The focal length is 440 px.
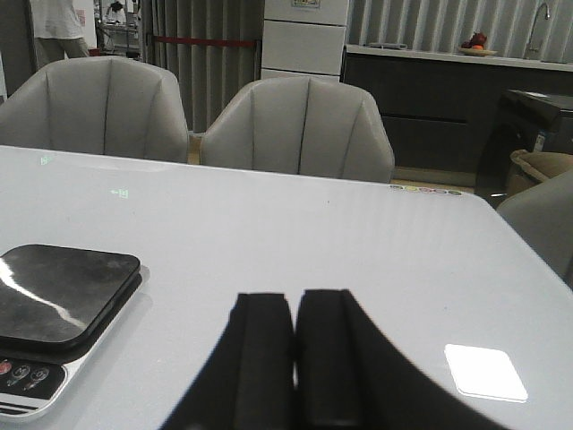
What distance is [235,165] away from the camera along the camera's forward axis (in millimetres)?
1123

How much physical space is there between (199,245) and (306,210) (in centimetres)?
20.6

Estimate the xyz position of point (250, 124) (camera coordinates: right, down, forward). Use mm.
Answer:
(-87, -209, 1142)

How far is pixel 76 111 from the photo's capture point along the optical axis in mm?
1161

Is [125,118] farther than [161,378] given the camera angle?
Yes

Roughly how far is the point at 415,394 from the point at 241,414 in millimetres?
29

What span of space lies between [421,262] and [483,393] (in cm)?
22.4

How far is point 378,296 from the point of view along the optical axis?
1.621ft

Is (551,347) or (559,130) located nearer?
(551,347)

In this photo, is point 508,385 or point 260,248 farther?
point 260,248

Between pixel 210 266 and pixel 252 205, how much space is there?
8.24 inches

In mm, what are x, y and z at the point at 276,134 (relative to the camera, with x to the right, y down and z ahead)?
(-20, -183, 1155)

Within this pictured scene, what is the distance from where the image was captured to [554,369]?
0.406 meters

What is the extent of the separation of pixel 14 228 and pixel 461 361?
556 millimetres

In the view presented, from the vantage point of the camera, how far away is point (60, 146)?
1160 millimetres

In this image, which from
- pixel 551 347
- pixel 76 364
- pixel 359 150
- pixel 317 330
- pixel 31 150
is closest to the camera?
pixel 317 330

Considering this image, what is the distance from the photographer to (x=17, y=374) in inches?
12.55

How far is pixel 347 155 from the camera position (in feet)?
3.627

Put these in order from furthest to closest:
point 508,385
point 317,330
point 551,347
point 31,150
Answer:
point 31,150, point 551,347, point 508,385, point 317,330

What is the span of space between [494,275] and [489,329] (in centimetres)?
12.6

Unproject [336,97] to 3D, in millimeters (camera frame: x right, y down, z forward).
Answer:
(134, -276, 1135)

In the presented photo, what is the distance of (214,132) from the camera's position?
3.567 ft

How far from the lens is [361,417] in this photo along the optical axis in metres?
0.076
